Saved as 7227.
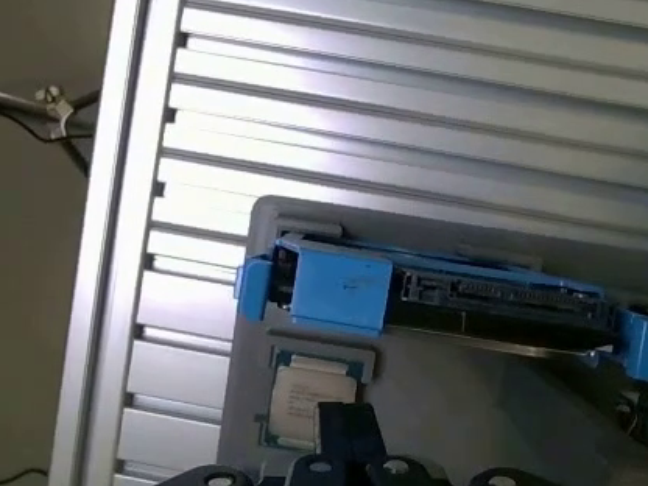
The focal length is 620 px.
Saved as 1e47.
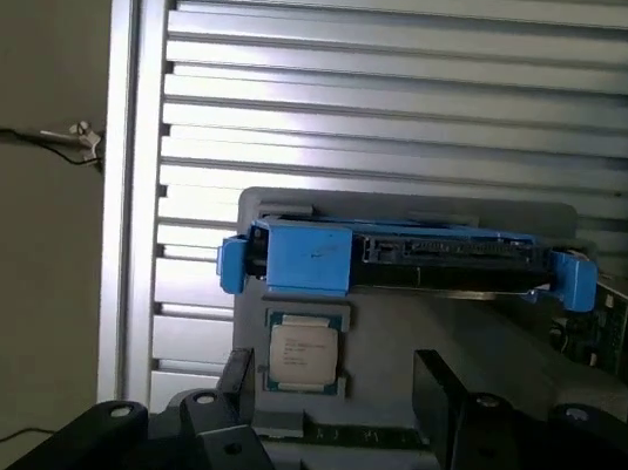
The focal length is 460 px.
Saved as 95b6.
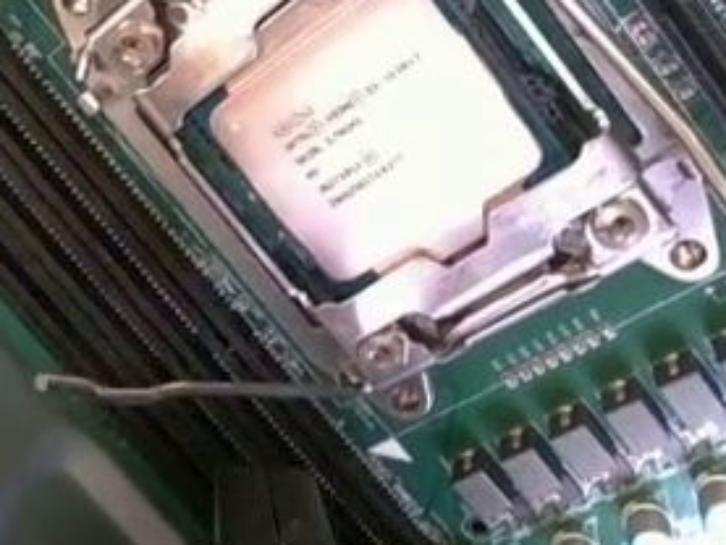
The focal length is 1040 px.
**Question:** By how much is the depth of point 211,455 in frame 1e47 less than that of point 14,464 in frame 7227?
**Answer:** 1102 millimetres

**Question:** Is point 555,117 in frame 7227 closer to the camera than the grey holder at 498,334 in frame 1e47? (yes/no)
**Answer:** no

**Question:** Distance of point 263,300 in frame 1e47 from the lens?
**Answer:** 284 millimetres

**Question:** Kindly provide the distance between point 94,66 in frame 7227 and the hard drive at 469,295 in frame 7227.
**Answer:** 1087 millimetres

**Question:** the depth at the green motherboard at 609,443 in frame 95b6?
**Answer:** 197 millimetres

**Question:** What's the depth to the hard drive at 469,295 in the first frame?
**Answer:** 170 millimetres

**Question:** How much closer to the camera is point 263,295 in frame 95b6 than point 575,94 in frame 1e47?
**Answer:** 95 millimetres

